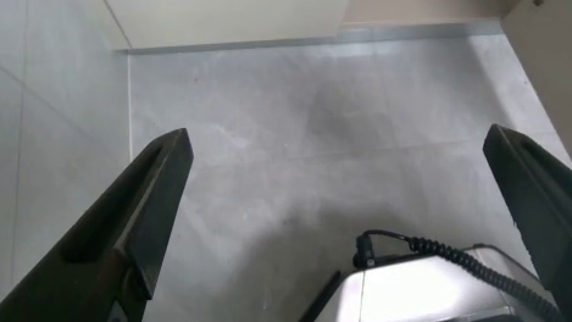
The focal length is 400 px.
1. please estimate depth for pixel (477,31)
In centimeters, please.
92.7
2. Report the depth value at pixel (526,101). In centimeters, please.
94.1
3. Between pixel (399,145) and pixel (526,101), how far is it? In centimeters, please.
36.5
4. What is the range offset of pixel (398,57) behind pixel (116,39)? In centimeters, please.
22.2
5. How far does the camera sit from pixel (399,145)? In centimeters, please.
88.0
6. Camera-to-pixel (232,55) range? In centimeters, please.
90.2
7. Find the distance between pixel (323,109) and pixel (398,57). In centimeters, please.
23.5
